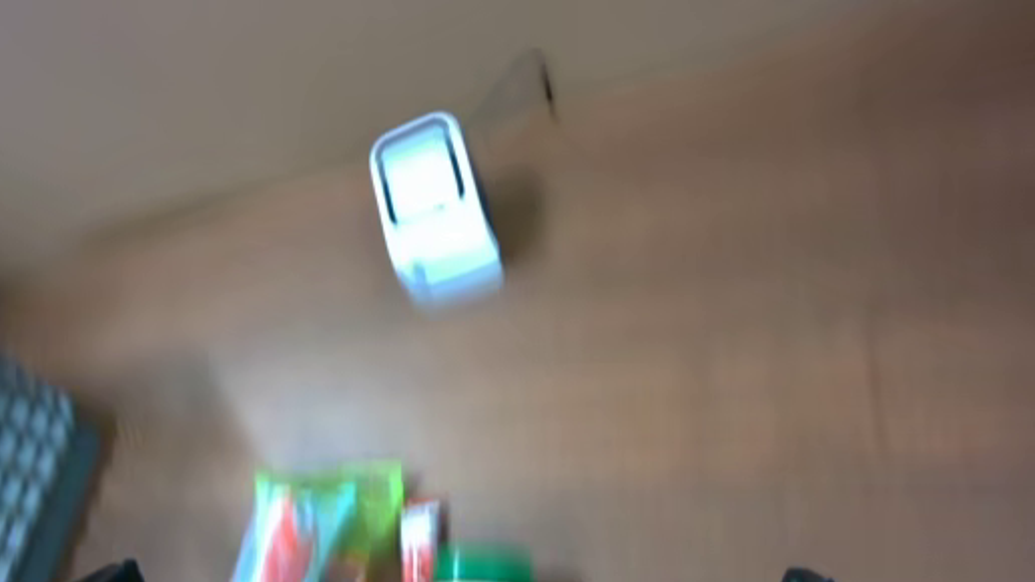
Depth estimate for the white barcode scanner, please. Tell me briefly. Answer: Roughly 54.9 cm.
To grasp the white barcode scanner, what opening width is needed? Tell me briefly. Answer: Around 9.0 cm across.
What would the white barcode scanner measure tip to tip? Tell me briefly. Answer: Looks like 16.2 cm.
